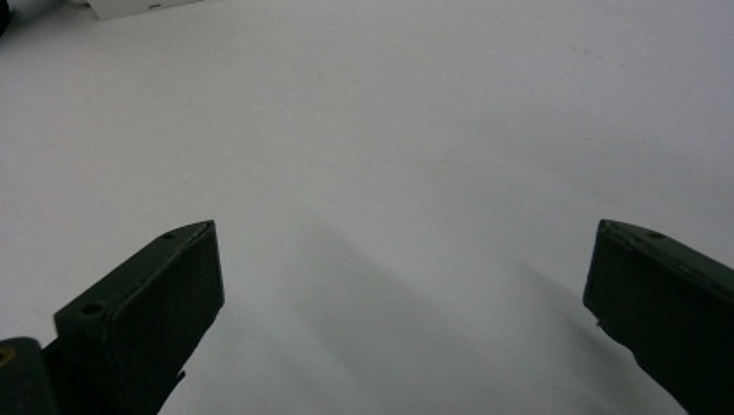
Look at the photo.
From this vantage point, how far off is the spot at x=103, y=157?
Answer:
17.1 cm
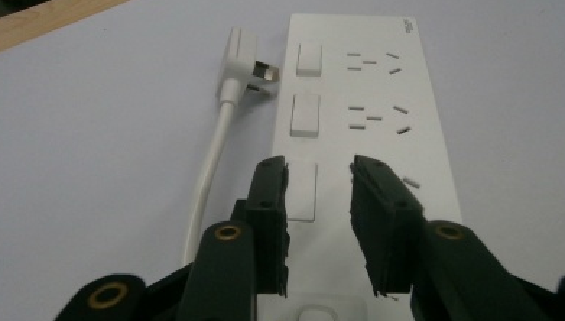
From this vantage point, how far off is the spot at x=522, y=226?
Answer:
15.3 cm
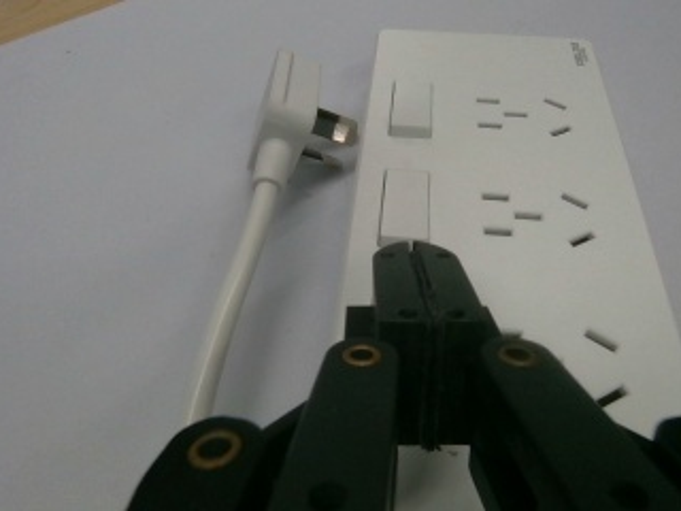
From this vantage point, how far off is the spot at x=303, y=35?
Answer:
22.9 cm
